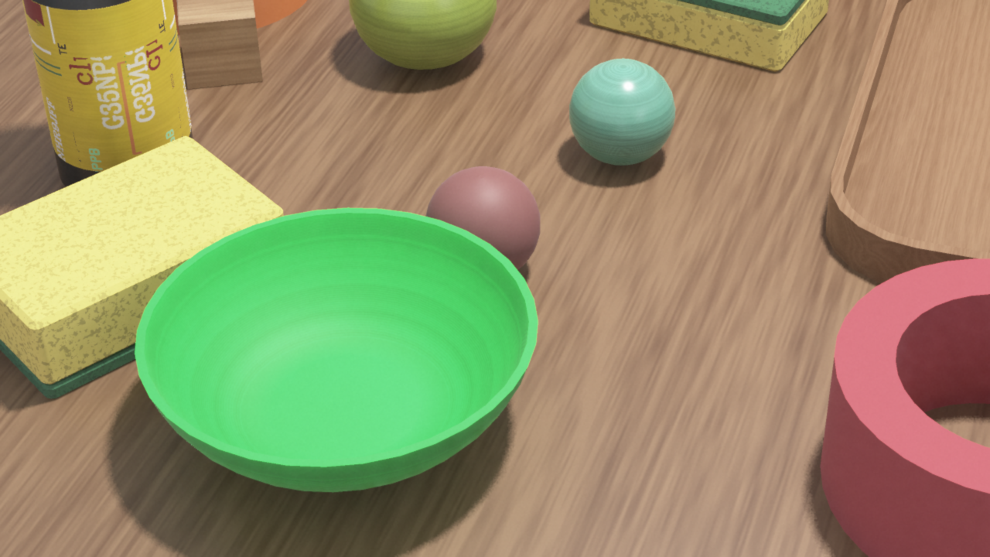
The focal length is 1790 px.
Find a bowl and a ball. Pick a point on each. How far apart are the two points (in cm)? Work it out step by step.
Bowl: pixel (337, 346), depth ≈ 63.8 cm
Ball: pixel (490, 210), depth ≈ 64.3 cm
Difference in the image plane ≈ 7.3 cm
Depth difference = 64.3 - 63.8 = 0.5 cm
Total distance = √(difference in the image plane² + depth difference²) = √(7.3² + 0.5²) = 7.3 cm
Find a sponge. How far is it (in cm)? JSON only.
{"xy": [110, 257], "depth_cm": 63.1}
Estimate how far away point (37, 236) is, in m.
0.642
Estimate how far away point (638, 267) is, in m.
0.677
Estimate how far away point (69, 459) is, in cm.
60.1
